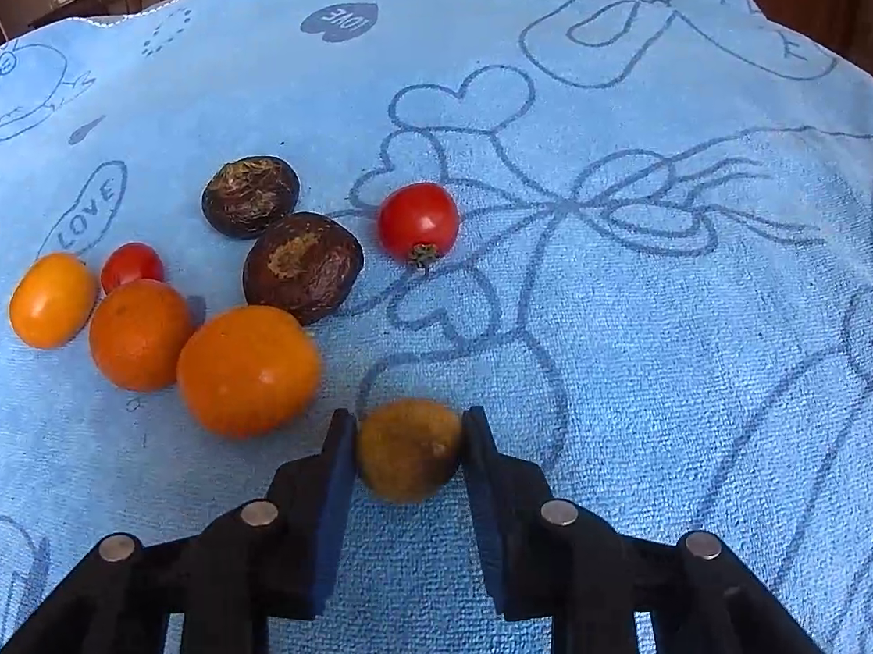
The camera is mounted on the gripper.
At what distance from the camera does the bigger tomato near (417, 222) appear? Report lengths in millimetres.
155 mm
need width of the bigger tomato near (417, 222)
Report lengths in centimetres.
2.9 cm
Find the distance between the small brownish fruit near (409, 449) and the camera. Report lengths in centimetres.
10.6 cm
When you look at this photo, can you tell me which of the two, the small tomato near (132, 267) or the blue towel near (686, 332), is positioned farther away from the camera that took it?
the small tomato
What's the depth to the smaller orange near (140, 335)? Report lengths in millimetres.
135 mm
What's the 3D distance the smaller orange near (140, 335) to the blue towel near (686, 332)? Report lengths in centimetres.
17.4 cm
